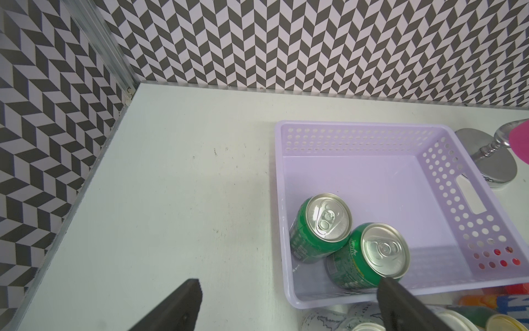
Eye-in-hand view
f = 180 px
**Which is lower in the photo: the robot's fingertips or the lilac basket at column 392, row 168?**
The robot's fingertips.

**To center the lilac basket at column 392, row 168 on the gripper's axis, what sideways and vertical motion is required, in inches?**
9 in to the right; 3 in down.

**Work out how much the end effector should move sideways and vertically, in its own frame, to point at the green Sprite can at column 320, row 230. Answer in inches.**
2 in to the right; 2 in down.

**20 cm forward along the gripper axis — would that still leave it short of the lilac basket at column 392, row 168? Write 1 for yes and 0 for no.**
1

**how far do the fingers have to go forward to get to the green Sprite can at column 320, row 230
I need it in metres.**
0.09 m.

